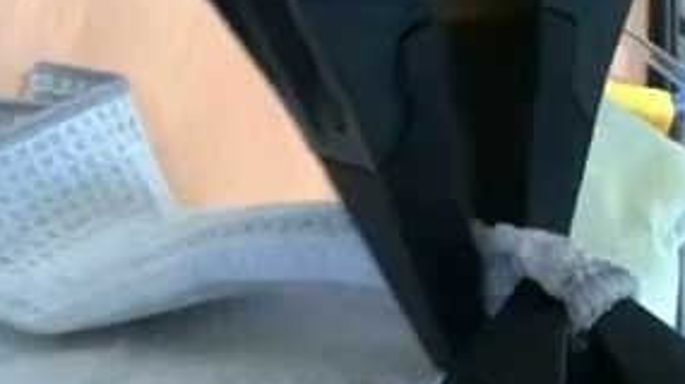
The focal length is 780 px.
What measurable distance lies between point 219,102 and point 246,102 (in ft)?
0.050

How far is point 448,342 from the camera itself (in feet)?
0.356

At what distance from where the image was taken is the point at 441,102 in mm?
95

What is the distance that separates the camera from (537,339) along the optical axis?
0.082 metres

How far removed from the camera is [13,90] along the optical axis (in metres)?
0.361

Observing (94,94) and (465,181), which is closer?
(465,181)

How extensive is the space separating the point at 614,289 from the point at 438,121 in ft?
0.098

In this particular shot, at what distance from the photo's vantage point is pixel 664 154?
48.3cm

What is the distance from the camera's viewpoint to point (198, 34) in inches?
16.47

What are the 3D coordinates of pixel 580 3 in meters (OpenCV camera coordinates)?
(0.030, -0.024, 0.097)

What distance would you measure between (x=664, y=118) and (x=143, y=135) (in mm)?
339

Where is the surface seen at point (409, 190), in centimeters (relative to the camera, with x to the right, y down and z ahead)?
(0.9, 0.0, 9.8)

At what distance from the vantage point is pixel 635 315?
0.087 m

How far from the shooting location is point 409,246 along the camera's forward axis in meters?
0.100

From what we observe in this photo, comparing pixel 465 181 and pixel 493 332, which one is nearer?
pixel 493 332

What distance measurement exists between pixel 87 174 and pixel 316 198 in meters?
0.136

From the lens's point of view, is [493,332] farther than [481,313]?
No

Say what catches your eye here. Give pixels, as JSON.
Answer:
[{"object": "cloth", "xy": [116, 274]}]
